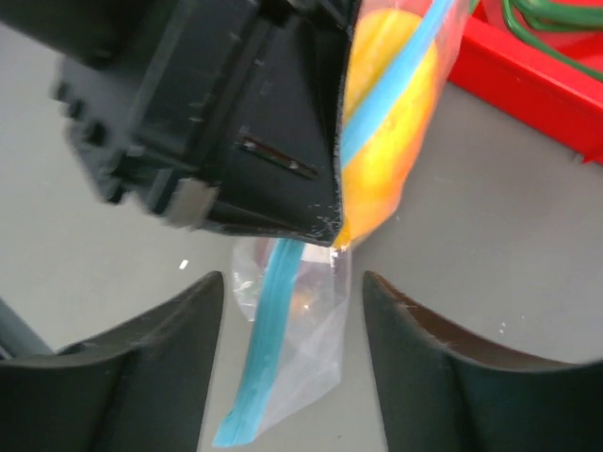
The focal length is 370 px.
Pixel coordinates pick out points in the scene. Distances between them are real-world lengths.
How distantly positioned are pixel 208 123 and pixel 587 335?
1.028ft

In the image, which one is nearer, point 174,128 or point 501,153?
point 174,128

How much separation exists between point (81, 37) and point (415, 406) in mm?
101

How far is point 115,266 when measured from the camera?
29.1cm

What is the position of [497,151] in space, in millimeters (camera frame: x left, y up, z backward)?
(-152, 61, -285)

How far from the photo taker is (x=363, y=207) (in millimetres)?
172

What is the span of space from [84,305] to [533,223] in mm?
354

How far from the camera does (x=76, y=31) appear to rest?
0.066m

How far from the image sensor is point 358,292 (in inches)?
10.97

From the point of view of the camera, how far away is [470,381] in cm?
5.7

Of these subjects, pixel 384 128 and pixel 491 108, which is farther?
pixel 491 108

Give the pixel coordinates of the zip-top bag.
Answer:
[300,325]

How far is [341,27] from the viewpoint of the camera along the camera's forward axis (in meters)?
0.095

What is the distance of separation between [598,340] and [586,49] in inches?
8.84

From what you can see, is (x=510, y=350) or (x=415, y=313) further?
(x=415, y=313)

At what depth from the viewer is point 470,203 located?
0.281m

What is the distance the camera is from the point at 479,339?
0.274 feet

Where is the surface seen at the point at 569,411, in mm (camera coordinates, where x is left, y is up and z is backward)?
(-30, -21, -41)
